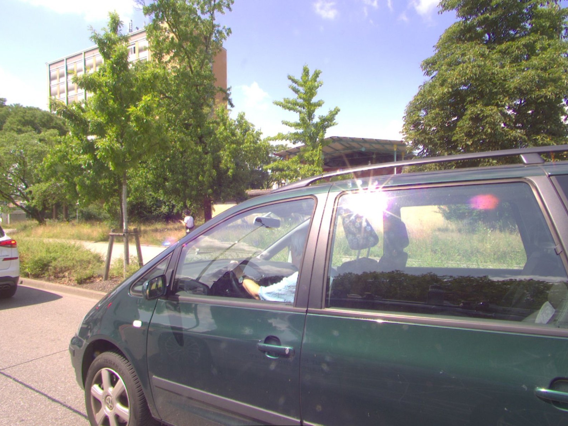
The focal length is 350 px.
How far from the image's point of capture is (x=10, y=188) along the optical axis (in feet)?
86.9

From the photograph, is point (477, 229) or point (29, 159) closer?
point (477, 229)

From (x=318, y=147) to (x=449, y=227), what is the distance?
15452 mm

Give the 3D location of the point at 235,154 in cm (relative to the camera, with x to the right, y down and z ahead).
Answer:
(-274, -322, 1987)

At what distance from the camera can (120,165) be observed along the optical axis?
733cm

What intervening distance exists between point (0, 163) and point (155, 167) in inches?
718

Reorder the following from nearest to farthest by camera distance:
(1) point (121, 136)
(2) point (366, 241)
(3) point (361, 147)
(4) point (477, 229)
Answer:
(4) point (477, 229) < (2) point (366, 241) < (1) point (121, 136) < (3) point (361, 147)

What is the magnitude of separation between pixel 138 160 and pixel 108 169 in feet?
2.41

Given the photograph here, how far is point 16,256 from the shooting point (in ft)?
21.4

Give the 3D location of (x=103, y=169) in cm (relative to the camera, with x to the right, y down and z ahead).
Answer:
(-395, -92, 754)

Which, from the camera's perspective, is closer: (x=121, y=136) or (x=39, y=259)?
(x=121, y=136)

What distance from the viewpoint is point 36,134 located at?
29.6 m

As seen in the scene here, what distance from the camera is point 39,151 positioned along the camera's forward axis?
2633cm

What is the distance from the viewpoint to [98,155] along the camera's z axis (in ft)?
25.0

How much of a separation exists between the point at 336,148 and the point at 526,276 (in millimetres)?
47015

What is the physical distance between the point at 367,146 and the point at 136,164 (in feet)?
137

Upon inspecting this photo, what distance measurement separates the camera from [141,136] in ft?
23.4

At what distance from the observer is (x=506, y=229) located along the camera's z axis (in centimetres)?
146

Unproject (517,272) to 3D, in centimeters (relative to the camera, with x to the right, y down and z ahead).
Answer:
(168, 42, 255)

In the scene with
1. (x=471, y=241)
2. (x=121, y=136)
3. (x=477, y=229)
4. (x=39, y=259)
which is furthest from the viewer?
(x=39, y=259)

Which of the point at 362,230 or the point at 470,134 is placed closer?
the point at 362,230

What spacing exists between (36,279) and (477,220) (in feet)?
33.2

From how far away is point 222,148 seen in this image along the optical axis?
778 inches
